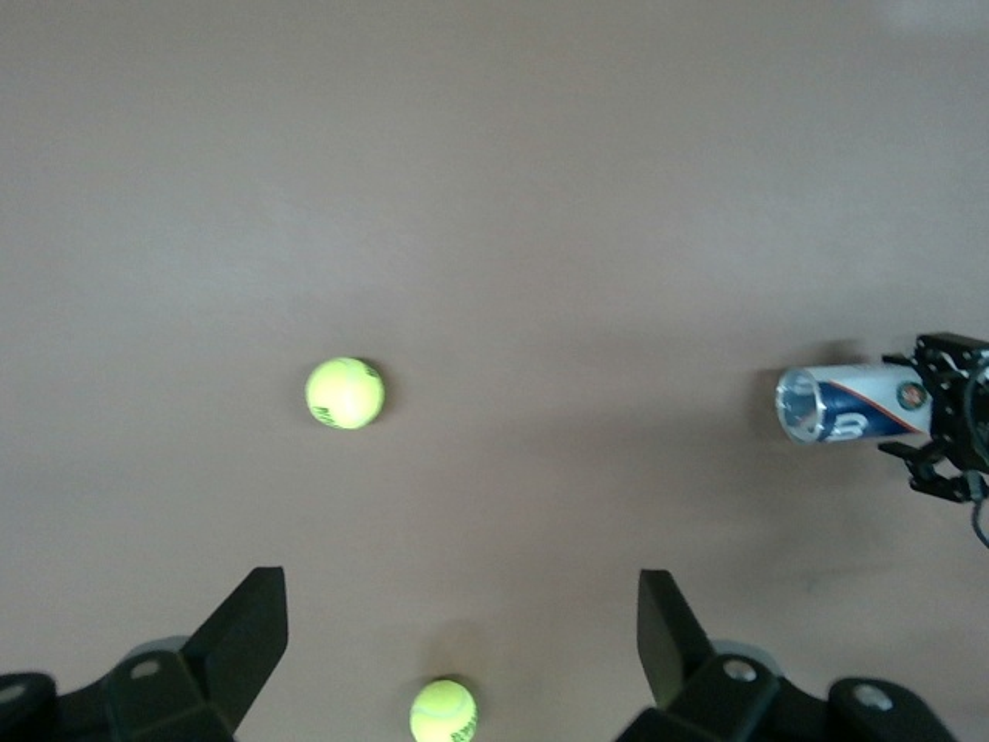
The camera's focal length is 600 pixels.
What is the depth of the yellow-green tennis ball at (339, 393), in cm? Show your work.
Real size: about 7.1 cm
Edge pixels: (306, 393), (384, 393)
Size in the image = 384 - 306 = 78 px
Distance from the camera = focal length * real size / size in the image = 600 * 7.1 / 78 = 54.6 cm
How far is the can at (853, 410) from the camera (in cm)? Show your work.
Real size: about 7.0 cm
Edge pixels: (851, 366), (855, 438)
Size in the image = sqrt((855 - 851)^2 + (438 - 366)^2) = 72 px
Distance from the camera = focal length * real size / size in the image = 600 * 7.0 / 72 = 58.3 cm
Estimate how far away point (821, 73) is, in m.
0.586
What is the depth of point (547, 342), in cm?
60.7
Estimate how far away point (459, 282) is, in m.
0.593
